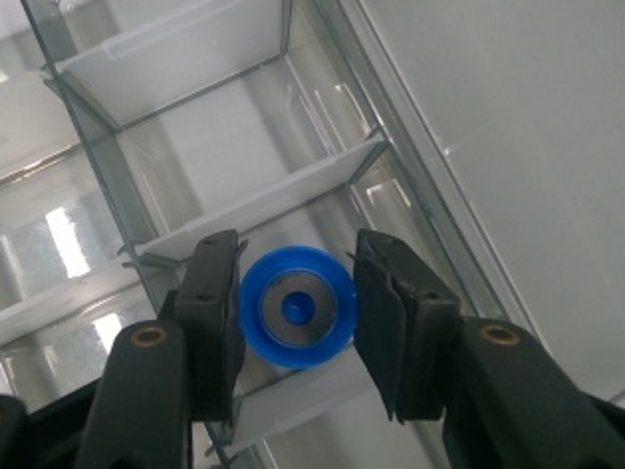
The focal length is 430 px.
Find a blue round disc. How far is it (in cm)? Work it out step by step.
Pixel: (326, 273)
Opposite edges: (298, 245), (298, 368)
Size in the image = 368 − 245 = 123 px
Physical size ≈ 2.6 cm
Distance = focal length × physical size ÷ size in the image = 430 × 2.6 ÷ 123 = 9.1 cm
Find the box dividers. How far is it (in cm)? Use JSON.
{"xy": [256, 203], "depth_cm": 9.7}
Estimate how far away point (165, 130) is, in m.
0.14
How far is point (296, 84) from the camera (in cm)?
14.3
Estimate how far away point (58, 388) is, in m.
0.14
